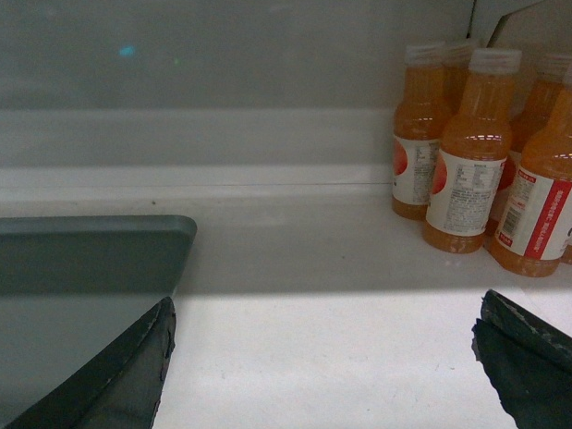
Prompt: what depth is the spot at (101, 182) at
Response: Around 50.2 cm.

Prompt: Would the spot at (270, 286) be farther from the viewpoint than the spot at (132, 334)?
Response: Yes.

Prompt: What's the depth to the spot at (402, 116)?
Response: Around 41.1 cm.

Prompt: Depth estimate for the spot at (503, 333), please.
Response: Around 8.6 cm.

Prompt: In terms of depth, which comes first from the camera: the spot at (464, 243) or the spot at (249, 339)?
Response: The spot at (249, 339).

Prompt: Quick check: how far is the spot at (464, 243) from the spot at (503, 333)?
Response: Around 33.0 cm.

